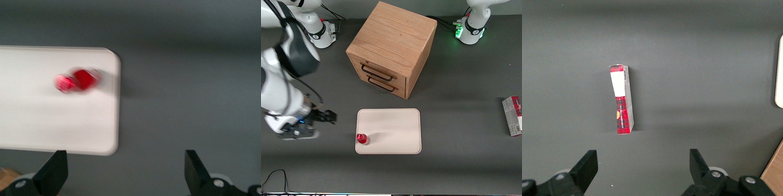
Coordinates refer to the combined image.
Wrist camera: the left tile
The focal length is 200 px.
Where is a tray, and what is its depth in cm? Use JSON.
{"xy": [20, 111], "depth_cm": 51.2}
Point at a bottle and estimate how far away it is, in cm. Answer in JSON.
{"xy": [78, 81], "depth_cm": 44.0}
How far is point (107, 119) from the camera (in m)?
0.502
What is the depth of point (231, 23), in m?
0.473
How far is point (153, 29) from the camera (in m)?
0.482
